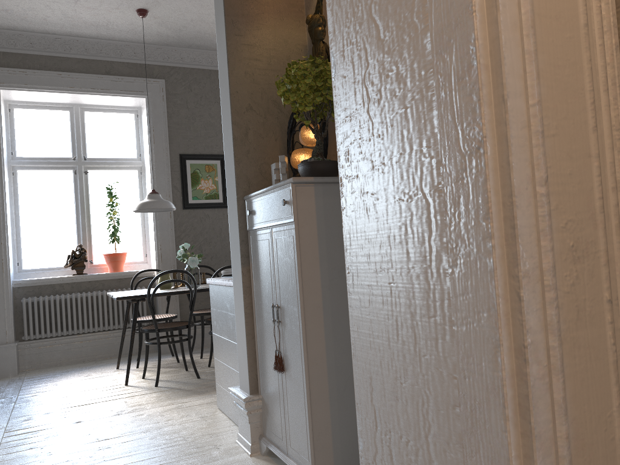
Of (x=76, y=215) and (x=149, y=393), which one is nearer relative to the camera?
(x=149, y=393)

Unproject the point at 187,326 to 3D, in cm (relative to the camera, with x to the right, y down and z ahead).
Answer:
(-121, 78, 445)

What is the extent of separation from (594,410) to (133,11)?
17.4 ft

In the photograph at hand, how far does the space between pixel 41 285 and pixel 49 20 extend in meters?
2.58

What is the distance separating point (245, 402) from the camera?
264 cm

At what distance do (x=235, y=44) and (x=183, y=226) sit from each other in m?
3.47

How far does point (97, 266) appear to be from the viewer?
5.87 metres

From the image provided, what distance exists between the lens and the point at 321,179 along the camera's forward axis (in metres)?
2.20

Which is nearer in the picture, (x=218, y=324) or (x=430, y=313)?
(x=430, y=313)

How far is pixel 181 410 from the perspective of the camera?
3.54 meters

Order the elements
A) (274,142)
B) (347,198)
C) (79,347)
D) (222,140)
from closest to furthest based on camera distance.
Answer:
1. (347,198)
2. (274,142)
3. (79,347)
4. (222,140)

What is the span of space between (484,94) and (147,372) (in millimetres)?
4822

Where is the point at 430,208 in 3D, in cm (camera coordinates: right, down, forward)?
(13, -3, 72)

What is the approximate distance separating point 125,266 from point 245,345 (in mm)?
3758

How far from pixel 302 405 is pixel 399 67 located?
5.71ft

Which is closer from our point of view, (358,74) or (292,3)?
(358,74)

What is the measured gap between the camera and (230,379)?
3195mm

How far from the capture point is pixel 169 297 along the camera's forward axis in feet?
18.1

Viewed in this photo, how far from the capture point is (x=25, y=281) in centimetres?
535

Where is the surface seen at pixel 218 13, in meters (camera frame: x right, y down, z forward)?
(-0.61, -1.16, 2.85)

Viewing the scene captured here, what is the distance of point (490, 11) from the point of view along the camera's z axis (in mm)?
625

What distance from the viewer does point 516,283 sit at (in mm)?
610

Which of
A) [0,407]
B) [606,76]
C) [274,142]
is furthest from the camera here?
[0,407]
